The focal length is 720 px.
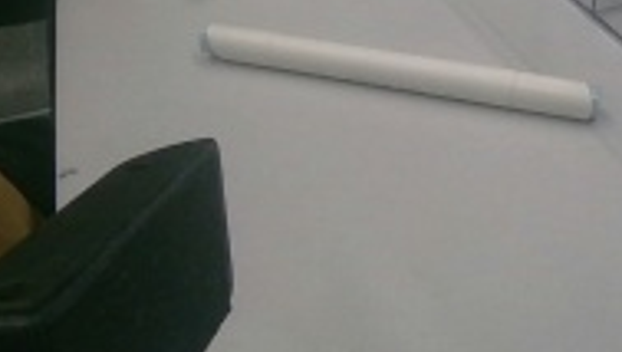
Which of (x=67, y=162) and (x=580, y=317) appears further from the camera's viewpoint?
(x=67, y=162)

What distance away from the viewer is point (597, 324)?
0.173m

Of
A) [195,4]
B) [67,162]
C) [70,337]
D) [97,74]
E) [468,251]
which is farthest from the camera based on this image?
[195,4]

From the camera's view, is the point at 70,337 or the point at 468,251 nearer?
the point at 70,337

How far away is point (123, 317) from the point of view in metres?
0.072

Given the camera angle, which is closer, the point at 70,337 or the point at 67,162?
the point at 70,337

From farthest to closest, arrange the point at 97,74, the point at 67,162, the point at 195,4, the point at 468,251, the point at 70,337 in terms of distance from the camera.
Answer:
the point at 195,4 > the point at 97,74 > the point at 67,162 > the point at 468,251 > the point at 70,337

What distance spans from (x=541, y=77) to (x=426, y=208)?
0.063 metres

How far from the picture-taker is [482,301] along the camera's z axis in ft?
0.602

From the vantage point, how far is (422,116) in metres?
0.241

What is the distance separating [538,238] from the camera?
196 millimetres

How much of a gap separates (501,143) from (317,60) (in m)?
0.074

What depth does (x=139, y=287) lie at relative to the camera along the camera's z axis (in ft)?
0.246

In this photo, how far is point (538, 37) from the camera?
0.268m

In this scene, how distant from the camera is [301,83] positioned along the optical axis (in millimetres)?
263

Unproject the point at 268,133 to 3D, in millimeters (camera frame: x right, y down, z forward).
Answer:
(-13, -14, 244)

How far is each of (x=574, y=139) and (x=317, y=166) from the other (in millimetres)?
83

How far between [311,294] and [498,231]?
5.5 cm

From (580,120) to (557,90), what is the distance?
14 mm

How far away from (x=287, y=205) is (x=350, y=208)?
0.061ft

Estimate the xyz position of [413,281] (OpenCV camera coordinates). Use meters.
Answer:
(0.028, 0.028, 0.192)

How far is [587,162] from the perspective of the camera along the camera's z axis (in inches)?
8.44

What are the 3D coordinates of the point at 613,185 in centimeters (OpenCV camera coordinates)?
(9.2, 0.4, 20.6)
